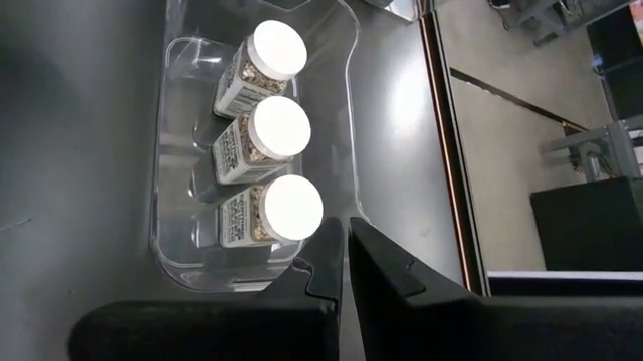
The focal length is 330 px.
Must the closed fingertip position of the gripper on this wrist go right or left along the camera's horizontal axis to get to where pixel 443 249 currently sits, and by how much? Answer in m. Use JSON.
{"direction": "right", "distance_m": 0.166}

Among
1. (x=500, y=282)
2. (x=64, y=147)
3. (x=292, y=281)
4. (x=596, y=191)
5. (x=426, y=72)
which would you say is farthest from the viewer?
(x=596, y=191)

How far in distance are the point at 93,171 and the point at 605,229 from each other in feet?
8.622

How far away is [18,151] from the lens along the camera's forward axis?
0.785 ft

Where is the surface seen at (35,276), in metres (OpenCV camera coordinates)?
(-0.201, 0.069, 0.228)

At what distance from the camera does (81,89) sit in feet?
0.890

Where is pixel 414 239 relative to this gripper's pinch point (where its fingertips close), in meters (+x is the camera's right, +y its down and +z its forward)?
(0.116, 0.064, 0.335)

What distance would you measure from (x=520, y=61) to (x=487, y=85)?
2.567 ft

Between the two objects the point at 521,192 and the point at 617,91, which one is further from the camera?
the point at 617,91

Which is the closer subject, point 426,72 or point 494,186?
point 426,72

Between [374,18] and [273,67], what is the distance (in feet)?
1.101

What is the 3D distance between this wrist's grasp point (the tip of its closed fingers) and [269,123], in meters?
0.145

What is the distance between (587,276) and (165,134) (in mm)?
1332

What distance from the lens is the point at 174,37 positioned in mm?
326

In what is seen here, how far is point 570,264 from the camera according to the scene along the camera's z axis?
216.2 centimetres

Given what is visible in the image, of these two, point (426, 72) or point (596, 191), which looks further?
point (596, 191)

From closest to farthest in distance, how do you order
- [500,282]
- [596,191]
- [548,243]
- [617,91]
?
[500,282] < [596,191] < [548,243] < [617,91]

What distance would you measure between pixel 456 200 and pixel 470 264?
0.321ft

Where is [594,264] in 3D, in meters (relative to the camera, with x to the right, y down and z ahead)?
(1.726, 0.542, 2.051)

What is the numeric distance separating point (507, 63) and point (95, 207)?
10.631 feet

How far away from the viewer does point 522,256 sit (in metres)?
2.166

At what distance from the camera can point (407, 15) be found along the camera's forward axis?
55.8 cm

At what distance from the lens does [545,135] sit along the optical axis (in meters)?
2.824

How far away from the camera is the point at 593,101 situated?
3.748 metres

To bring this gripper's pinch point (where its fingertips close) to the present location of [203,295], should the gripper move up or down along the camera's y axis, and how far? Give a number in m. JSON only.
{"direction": "down", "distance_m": 0.083}

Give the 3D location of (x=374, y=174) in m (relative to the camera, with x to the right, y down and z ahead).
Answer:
(0.069, -0.005, 0.433)

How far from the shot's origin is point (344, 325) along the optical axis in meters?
0.352
